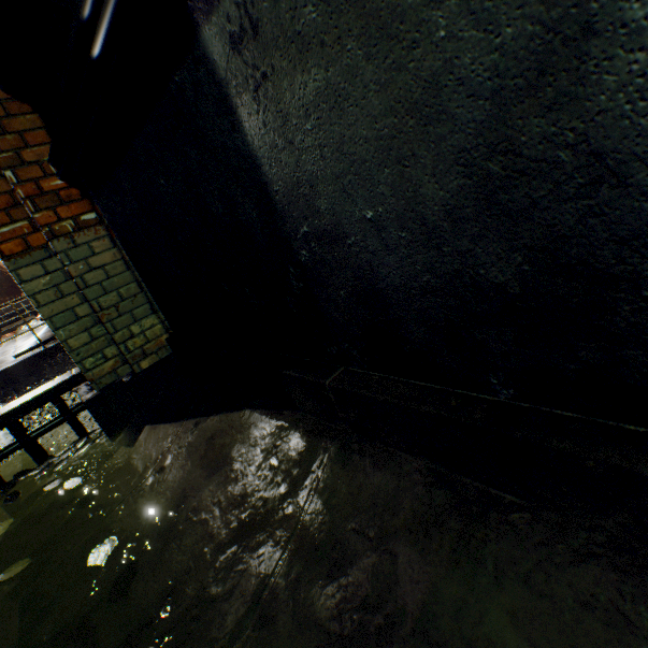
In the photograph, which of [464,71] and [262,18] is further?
[262,18]

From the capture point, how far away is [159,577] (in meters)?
1.47

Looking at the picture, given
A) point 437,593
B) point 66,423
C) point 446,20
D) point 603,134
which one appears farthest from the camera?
point 66,423

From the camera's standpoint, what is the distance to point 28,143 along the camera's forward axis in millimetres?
2203

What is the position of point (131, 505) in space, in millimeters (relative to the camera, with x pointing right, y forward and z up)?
(-1079, 1944, -1017)

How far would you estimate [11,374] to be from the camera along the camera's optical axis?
8.04 metres

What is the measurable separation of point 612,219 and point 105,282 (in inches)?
113

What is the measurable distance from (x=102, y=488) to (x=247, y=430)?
1264 mm

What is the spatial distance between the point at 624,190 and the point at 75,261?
2.91m

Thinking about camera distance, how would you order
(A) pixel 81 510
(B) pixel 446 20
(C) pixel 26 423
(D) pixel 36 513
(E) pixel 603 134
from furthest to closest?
1. (C) pixel 26 423
2. (D) pixel 36 513
3. (A) pixel 81 510
4. (B) pixel 446 20
5. (E) pixel 603 134

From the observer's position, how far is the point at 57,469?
8.15 ft

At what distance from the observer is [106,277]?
2.53m

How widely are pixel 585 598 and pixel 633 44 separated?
38.6 inches

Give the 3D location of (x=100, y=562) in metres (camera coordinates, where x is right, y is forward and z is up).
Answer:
(-1.00, 1.55, -1.06)

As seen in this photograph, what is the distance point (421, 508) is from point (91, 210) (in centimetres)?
278

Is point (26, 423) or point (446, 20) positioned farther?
point (26, 423)

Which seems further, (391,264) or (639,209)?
(391,264)

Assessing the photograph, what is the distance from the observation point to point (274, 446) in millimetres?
1553

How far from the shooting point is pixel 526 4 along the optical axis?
1.65ft

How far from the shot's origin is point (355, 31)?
68cm

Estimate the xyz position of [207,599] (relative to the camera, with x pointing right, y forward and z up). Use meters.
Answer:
(-0.43, 1.29, -1.01)

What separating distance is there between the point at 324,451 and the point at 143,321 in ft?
6.69

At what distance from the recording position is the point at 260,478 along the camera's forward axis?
1510mm
